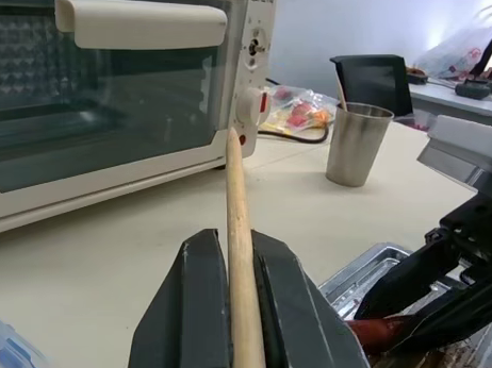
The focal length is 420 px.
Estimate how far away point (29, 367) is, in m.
0.209
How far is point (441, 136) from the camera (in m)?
0.212
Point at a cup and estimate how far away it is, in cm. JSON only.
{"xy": [361, 126], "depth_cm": 46.2}
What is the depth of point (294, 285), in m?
0.073
